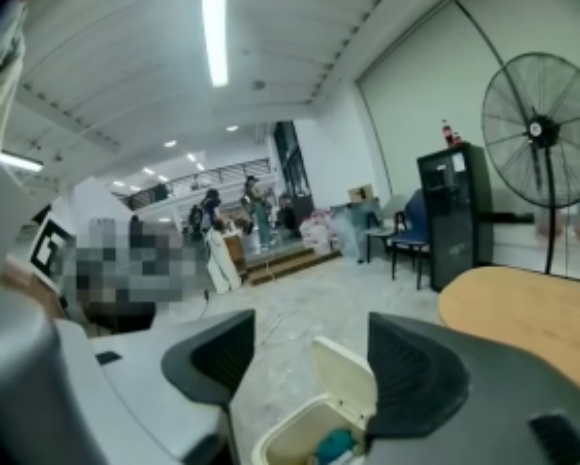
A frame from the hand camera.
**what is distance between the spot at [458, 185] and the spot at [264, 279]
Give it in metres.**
2.3

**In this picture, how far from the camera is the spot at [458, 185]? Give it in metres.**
0.7

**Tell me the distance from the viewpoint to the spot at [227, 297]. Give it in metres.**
2.1

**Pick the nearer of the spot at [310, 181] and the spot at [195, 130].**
spot at [195, 130]

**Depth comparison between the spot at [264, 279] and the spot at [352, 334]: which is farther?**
spot at [264, 279]

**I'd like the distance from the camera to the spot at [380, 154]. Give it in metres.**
2.0

